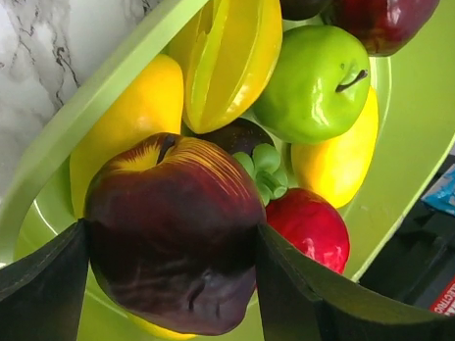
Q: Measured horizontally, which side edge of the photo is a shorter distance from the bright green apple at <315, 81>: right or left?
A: Right
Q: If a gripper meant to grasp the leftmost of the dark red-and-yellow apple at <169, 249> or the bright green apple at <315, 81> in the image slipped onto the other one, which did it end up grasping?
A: The bright green apple
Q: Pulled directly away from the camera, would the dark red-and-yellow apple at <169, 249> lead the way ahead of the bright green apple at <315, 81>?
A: No
